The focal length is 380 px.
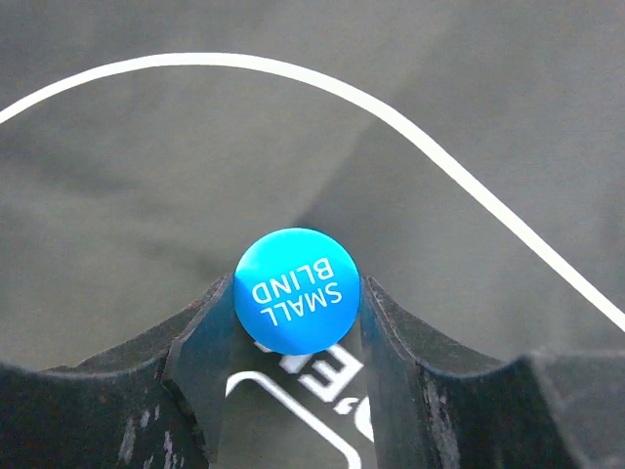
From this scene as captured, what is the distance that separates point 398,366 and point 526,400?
0.131 ft

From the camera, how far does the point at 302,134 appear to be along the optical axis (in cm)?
16.7

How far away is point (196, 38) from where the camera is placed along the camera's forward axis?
0.16 meters

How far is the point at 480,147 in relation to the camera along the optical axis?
17.2cm

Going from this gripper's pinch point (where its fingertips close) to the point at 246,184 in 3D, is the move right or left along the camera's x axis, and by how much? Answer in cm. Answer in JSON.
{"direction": "left", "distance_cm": 2.4}

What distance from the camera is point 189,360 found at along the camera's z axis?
0.08m

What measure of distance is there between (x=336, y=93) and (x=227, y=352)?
0.12m

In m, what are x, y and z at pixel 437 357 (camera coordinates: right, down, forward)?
(0.024, 0.023, 0.074)

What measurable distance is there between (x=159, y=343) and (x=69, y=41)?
0.483 ft

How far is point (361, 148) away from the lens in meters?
0.17

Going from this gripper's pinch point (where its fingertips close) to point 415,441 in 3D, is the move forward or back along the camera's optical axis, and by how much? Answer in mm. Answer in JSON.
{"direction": "back", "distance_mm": 84}

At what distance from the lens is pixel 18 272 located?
15.9 cm

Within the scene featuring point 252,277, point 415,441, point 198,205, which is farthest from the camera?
point 198,205

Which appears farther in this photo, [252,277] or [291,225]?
[291,225]

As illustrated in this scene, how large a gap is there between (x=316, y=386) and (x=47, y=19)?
0.637 feet

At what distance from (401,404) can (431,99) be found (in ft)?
0.46

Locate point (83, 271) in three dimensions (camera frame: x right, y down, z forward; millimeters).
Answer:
(-98, 14, 161)

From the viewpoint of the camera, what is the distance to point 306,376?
16.7 centimetres

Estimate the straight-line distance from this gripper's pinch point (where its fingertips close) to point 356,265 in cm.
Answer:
3.2

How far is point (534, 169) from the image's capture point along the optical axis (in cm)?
17.3

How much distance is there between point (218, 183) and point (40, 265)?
0.270 feet

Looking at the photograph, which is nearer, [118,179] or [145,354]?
[145,354]

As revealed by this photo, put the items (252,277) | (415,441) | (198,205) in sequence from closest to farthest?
1. (415,441)
2. (252,277)
3. (198,205)

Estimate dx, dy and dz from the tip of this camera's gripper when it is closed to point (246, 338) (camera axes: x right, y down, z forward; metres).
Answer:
(-0.024, 0.024, 0.016)

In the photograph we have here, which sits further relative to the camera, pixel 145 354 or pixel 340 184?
pixel 340 184

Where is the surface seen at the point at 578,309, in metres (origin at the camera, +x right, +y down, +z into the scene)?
(0.122, 0.033, 0.175)

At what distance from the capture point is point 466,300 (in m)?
0.17
